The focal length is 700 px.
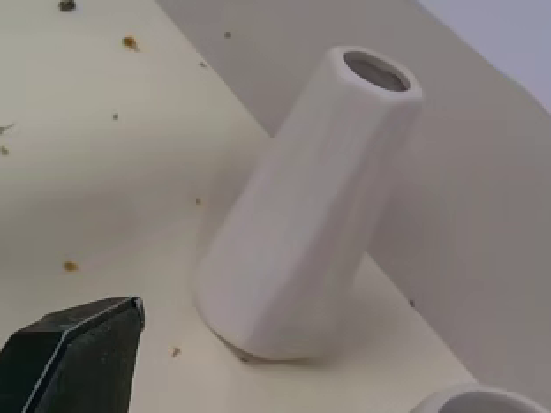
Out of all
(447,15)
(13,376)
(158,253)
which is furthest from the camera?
(447,15)

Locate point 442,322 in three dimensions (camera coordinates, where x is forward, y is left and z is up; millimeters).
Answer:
(419, -102, -71)

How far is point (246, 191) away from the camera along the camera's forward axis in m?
0.32

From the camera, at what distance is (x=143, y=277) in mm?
354

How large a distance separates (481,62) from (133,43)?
0.42 m

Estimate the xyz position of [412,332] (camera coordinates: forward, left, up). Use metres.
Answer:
(0.400, -0.080, -0.074)

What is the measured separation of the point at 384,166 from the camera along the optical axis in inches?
11.55

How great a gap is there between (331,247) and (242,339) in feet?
0.21

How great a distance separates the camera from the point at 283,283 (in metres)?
0.31

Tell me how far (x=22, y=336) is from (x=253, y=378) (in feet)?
0.86

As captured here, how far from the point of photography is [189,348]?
0.33 meters

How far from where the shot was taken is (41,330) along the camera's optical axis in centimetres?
7.8

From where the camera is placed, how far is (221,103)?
0.52 meters

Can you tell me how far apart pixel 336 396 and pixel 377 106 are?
0.15m

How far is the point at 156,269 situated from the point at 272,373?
0.08 m

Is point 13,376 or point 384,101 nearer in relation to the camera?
point 13,376

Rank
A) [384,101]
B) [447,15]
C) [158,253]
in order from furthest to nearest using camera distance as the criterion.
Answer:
[447,15] → [158,253] → [384,101]

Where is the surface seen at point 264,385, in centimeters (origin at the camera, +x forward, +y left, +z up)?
(32.8, 0.5, -8.6)

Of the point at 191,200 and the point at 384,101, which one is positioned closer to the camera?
the point at 384,101

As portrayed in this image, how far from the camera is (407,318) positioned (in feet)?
1.34

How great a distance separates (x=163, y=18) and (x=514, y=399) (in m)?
0.49

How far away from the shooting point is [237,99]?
20.95 inches
